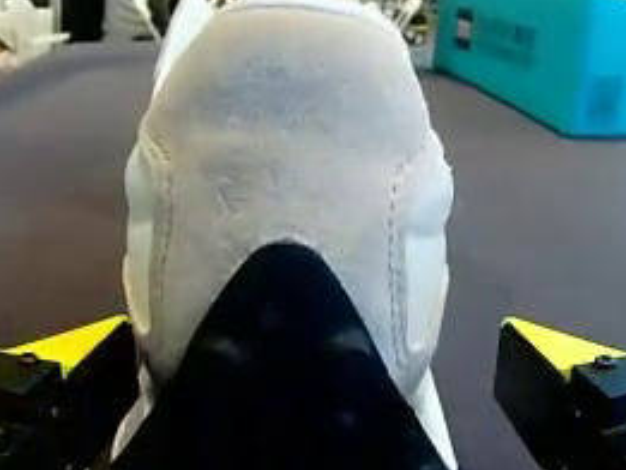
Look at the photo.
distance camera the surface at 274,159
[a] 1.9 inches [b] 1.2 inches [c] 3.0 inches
[c] 3.0 inches

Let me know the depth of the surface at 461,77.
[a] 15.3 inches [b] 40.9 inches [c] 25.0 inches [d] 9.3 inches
[c] 25.0 inches

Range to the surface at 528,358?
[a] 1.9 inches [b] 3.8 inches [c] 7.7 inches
[b] 3.8 inches

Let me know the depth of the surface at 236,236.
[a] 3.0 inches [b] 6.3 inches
[a] 3.0 inches

